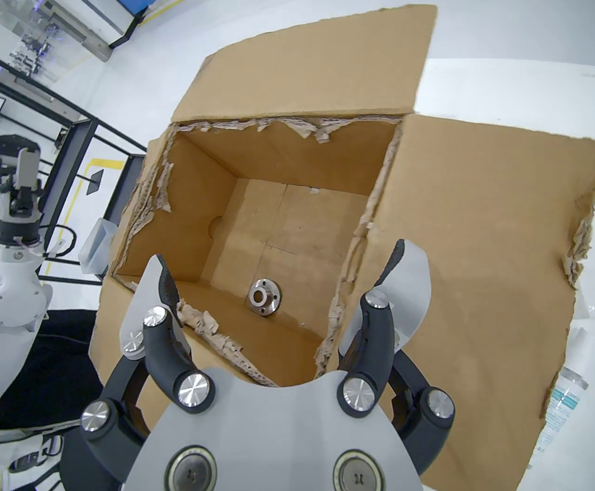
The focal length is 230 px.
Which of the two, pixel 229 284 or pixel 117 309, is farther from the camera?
pixel 229 284

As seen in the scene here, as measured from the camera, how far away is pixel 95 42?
2703 millimetres

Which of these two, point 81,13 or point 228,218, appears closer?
point 228,218

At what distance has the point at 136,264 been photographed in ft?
0.971

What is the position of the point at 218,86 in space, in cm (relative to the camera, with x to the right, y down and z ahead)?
(-10.3, -19.9, 26.5)

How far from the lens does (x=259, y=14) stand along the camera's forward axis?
167.2cm

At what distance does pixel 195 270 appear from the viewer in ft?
1.270

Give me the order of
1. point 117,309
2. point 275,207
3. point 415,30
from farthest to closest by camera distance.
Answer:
point 275,207 > point 117,309 > point 415,30

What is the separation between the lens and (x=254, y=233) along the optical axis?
1.222ft

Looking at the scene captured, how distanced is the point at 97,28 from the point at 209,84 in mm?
4604

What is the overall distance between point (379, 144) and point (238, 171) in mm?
252

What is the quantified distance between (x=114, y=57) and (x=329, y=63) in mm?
4678

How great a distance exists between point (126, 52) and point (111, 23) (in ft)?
1.532

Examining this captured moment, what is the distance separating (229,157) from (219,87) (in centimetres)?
9.1

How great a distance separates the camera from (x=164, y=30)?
2.373 metres

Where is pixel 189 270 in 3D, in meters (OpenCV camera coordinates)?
(-0.195, 0.045, 0.375)

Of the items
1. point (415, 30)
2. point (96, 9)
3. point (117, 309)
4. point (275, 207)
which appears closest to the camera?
point (415, 30)

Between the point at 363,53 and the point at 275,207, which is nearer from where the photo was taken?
the point at 363,53

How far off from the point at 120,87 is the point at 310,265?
144.62 inches

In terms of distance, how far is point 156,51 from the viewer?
2.306m

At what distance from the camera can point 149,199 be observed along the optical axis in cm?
28.8

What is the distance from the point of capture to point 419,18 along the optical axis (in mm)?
178

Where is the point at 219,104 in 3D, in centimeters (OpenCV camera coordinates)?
(-9.8, -16.8, 25.6)
